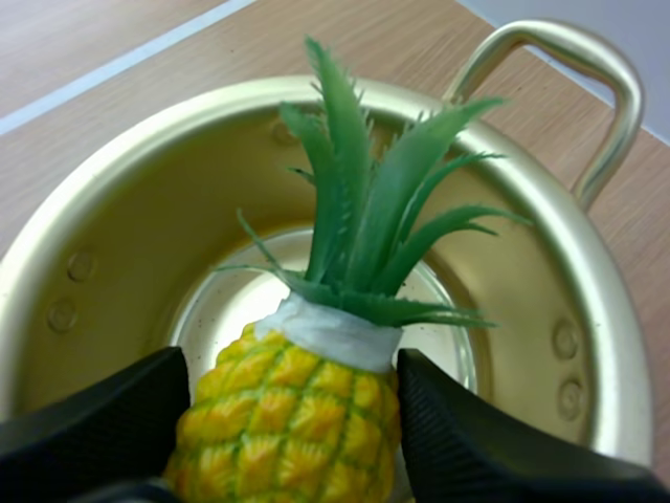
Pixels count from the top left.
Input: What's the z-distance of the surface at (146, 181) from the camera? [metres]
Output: 0.13
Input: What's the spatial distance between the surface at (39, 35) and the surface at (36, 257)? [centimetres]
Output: 21
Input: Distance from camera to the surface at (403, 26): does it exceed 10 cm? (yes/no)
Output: yes
